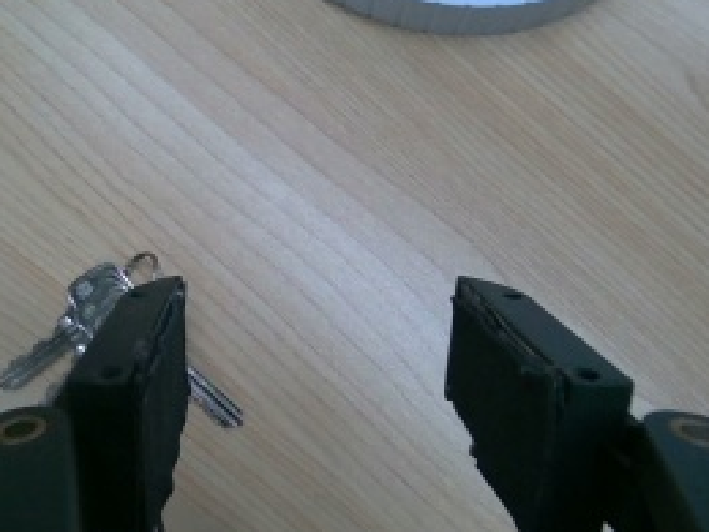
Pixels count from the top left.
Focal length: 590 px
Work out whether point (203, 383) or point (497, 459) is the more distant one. point (203, 383)
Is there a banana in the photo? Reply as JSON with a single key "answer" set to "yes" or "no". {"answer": "no"}
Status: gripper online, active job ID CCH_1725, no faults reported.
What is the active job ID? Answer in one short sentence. The active job ID is CCH_1725.
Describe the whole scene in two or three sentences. Two black gripper fingers are held open above a light wood-grain surface. A small bunch of silver metal keys on a ring lies at the left, partly hidden behind one finger. At the top, the curved grey edge of an object with a pale bluish inside is partly in view.
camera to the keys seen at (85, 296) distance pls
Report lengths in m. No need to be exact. 0.18
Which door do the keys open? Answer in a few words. Can't tell from the photo.
